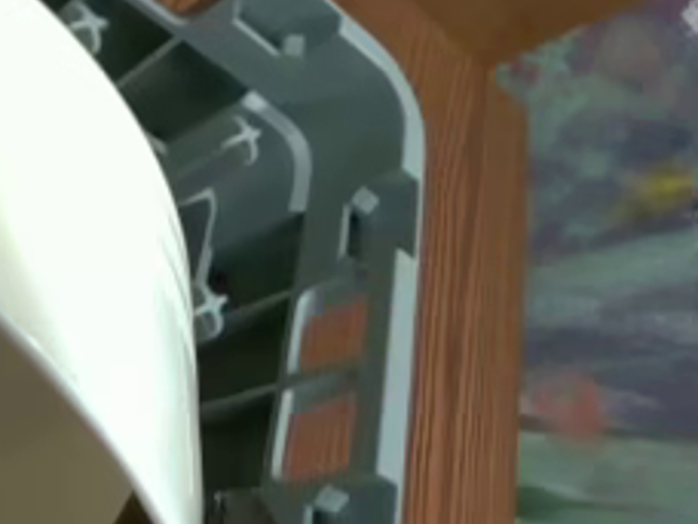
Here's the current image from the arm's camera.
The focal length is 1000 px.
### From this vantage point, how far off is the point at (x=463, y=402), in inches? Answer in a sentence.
The z-distance from the camera to the point at (x=463, y=402) is 17.7 inches.

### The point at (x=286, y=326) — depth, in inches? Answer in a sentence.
The point at (x=286, y=326) sits 11.6 inches from the camera.

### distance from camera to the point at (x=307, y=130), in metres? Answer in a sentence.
The point at (x=307, y=130) appears at a camera distance of 0.321 metres.

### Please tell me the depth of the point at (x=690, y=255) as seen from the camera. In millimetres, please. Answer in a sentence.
The depth of the point at (x=690, y=255) is 635 millimetres.

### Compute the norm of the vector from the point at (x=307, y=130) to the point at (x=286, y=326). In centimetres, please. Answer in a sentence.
As the crow flies, the point at (x=307, y=130) to the point at (x=286, y=326) is 6.7 centimetres.

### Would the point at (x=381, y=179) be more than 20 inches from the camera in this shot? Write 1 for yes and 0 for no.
0

